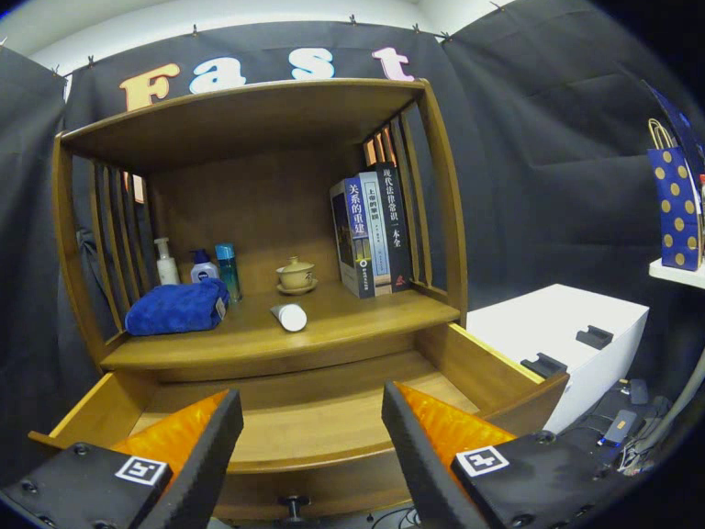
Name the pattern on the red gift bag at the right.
The bag is blue, with gold polka dots.
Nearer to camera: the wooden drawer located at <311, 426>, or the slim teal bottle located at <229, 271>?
The wooden drawer.
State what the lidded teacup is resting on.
The lidded teacup is resting on a saucer on the wooden shelf.
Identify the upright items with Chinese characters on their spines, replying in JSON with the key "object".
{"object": "books"}
